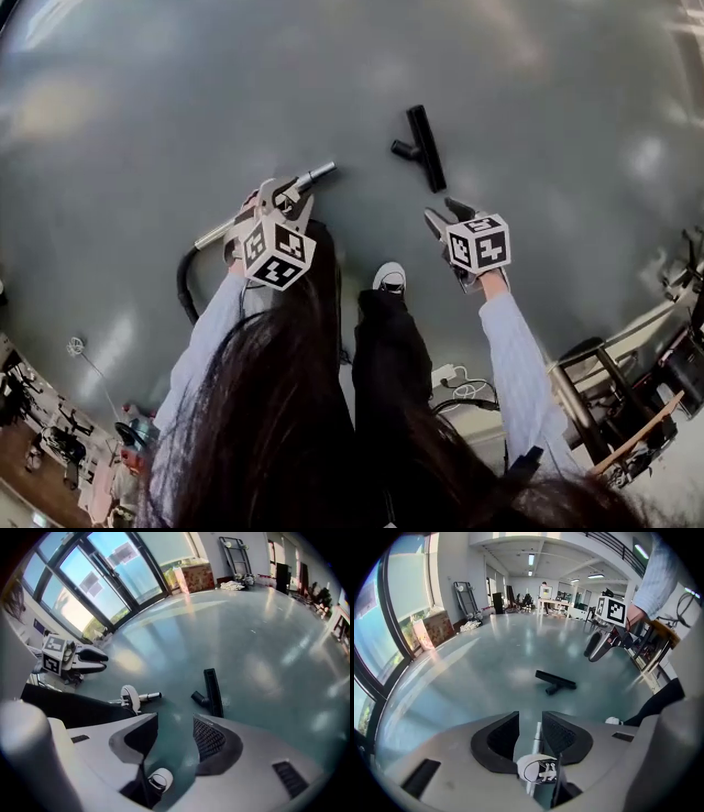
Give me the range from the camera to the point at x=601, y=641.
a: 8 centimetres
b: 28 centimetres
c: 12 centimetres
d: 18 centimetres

d

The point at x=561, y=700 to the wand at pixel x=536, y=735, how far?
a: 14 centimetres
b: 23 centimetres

b

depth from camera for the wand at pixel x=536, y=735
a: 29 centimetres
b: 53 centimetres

a

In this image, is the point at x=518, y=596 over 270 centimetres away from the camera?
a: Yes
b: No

a

